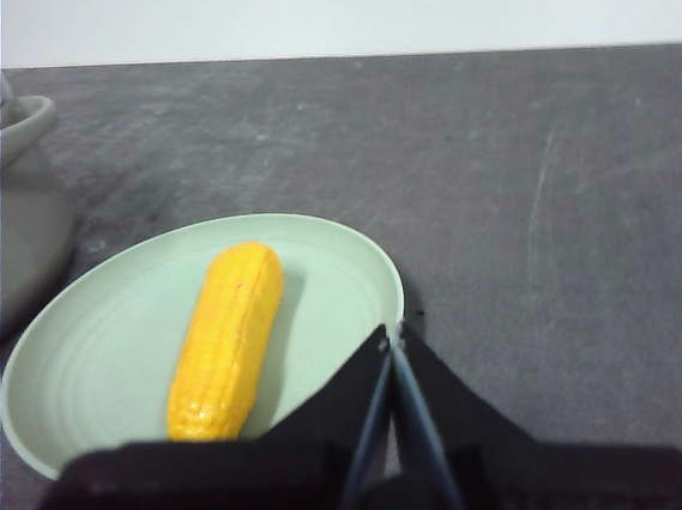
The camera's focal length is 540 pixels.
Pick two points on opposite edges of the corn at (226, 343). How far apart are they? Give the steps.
Actual size: about 3.8 cm
Edges: (187, 334), (264, 353)
Size in pixels = sqrt((264 - 187)^2 + (353 - 334)^2) = 79 px
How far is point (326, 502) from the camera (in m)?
0.06
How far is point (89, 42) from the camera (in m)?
0.82
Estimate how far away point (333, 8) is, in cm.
74.3
